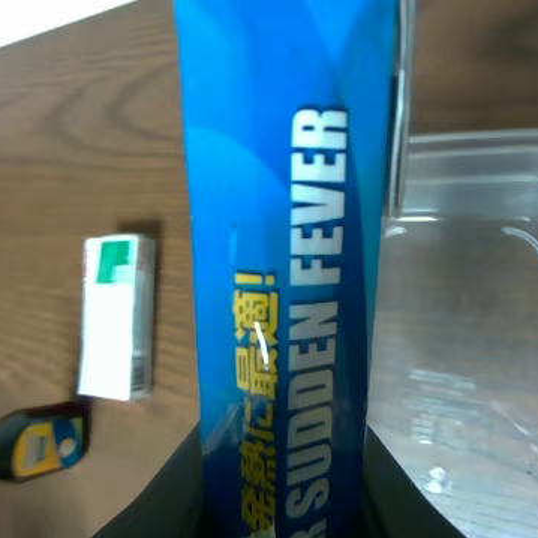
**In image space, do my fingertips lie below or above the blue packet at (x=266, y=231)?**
below

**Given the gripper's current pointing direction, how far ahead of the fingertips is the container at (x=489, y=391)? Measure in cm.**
13.7

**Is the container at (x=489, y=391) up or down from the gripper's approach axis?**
down

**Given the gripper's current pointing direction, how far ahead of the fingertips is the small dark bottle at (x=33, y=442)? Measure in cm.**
19.2

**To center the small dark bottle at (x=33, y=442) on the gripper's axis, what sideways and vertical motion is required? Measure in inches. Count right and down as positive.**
-7.1, 7.5

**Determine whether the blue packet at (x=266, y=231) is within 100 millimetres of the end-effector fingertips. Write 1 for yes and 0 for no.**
1

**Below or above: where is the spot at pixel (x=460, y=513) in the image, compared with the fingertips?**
below

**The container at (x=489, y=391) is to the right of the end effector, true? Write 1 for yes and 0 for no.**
1

